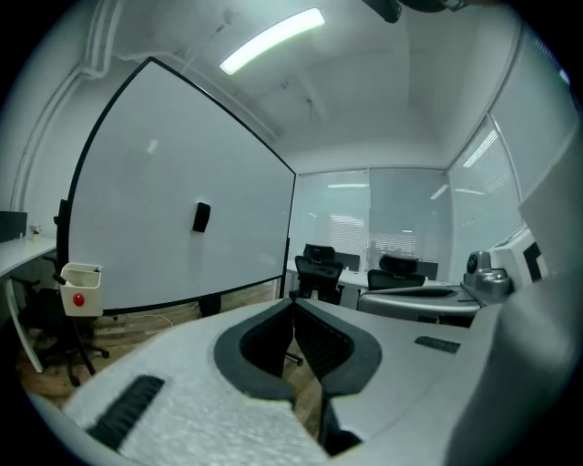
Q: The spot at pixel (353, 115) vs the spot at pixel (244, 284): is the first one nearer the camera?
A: no
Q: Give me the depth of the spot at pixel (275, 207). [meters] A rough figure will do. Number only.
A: 0.9
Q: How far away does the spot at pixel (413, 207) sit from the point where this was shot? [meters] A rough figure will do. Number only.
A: 1.5
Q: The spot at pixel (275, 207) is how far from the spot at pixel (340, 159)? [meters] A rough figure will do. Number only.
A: 1.9
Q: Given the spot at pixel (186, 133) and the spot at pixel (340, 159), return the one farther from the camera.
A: spot at pixel (340, 159)
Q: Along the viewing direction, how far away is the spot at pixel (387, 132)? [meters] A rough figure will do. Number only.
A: 1.7
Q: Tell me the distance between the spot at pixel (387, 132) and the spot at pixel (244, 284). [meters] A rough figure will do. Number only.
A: 2.9
